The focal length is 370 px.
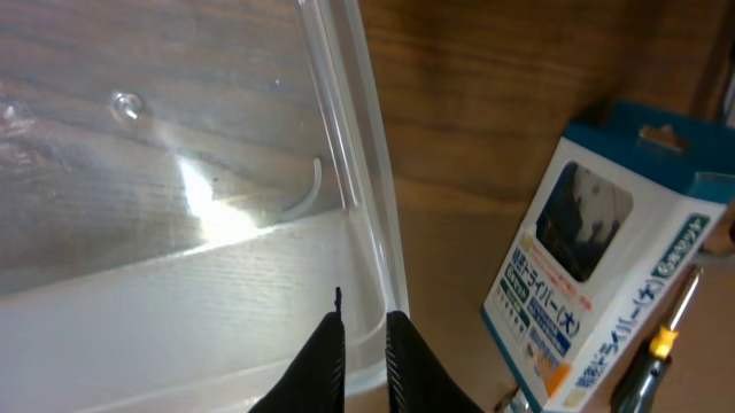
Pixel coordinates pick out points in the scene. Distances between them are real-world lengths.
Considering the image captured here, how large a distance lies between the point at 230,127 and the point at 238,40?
0.040 m

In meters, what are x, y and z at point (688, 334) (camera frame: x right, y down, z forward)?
(0.247, 0.099, 0.281)

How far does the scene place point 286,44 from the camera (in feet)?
0.542

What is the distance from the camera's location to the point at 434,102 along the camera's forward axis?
184 mm

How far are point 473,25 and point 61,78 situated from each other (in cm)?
18.5

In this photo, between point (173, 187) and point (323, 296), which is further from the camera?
point (323, 296)

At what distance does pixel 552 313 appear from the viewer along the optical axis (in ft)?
0.587

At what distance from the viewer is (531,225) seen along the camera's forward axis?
21.0cm

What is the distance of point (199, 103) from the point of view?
6.77 inches

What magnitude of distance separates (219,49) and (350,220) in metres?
0.105

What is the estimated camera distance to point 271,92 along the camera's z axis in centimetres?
17.3

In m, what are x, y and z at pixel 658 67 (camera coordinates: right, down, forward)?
(0.151, -0.071, 0.189)

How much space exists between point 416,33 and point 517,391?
0.272m

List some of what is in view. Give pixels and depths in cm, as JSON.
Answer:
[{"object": "blue-and-white box", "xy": [603, 264], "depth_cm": 15.7}]

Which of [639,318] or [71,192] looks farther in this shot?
[71,192]

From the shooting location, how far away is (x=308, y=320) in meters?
0.240

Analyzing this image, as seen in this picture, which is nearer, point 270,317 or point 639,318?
point 639,318

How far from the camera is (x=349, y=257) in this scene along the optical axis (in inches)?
8.69
